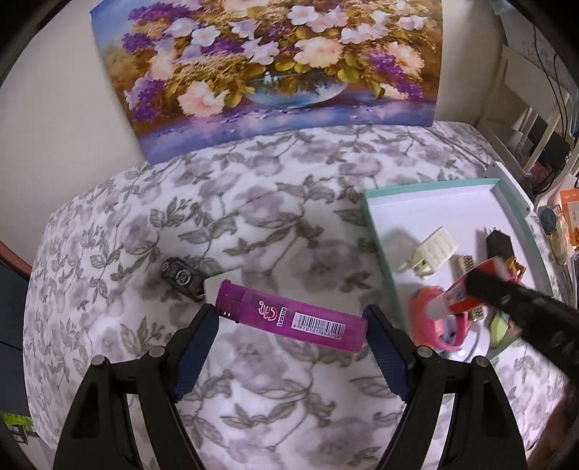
(1) The surface at column 169, row 357 or the surface at column 367, row 80, which one's closer?
A: the surface at column 367, row 80 B: the surface at column 169, row 357
Solution: B
(2) Compute the depth difference, the surface at column 102, row 283 minus the surface at column 365, row 432.
A: 182 mm B: 60 mm C: 105 mm D: 34 mm
Solution: C
(3) How far into the scene is the surface at column 283, row 247, counting from the camera?
A: 254 mm B: 60 mm C: 123 mm D: 524 mm
Solution: A
(4) The surface at column 176, row 216 nearer to the lens than the surface at column 339, row 392?
A: Yes B: No
Solution: B
(5) Please estimate how far the surface at column 102, row 283 lies from the surface at column 283, row 247.
A: 296 mm B: 497 mm
Solution: A
